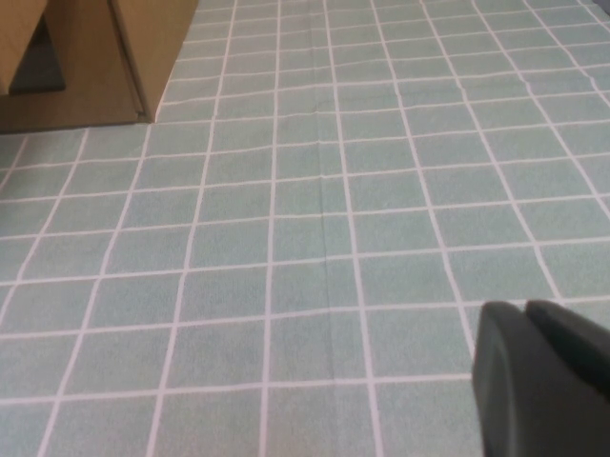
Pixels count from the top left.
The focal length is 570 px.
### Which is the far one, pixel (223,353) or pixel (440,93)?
pixel (440,93)

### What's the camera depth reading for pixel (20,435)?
25.2cm

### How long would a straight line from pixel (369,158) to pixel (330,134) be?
4.2cm

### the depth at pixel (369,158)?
38.6cm

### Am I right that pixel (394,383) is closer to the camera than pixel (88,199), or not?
yes

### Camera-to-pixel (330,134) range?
41.4cm

